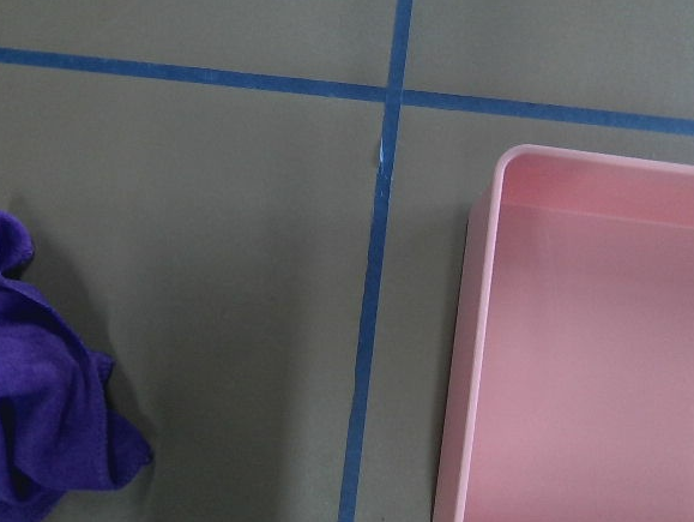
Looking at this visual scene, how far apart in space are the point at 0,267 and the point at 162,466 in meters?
0.159

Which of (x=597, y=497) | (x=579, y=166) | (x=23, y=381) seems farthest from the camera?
(x=597, y=497)

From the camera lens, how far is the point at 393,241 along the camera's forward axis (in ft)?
1.144

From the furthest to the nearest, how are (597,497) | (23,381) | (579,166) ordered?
(597,497) → (23,381) → (579,166)

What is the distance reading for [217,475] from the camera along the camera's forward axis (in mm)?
347

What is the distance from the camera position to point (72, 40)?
0.356 metres

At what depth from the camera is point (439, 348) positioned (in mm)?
346

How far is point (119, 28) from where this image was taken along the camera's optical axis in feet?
1.168

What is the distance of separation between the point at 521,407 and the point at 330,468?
0.124 meters

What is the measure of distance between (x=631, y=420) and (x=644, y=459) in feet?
0.080

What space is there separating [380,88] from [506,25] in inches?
3.53

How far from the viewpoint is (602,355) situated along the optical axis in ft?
1.117

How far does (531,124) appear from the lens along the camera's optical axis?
349 millimetres

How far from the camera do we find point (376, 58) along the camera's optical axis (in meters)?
0.352

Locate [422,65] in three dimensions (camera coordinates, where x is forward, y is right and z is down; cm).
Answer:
(35.2, 4.8, -12.5)

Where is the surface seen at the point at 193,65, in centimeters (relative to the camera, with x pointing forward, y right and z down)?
(35.4, -9.8, -12.5)

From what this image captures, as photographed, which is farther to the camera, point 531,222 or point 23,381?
point 531,222

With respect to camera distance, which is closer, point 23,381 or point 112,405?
point 23,381

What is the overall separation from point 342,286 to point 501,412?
0.410 ft

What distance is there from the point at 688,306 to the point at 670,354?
3.2 centimetres

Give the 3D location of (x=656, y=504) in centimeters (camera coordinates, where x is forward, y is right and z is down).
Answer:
(33.7, 18.8, 14.8)

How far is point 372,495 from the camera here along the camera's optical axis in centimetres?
34.5

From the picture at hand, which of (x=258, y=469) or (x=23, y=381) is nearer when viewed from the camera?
(x=23, y=381)
